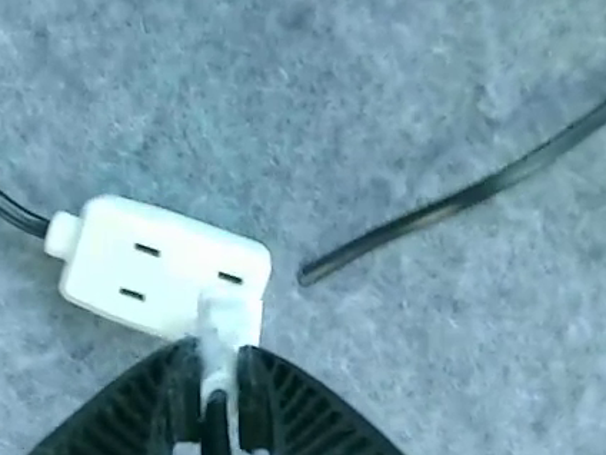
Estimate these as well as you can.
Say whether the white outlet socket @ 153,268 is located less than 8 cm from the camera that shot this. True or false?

False

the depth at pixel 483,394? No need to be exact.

18 cm

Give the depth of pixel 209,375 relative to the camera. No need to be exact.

12 cm

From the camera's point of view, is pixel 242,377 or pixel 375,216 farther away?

Pixel 375,216

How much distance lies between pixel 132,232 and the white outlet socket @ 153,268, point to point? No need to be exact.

1 cm

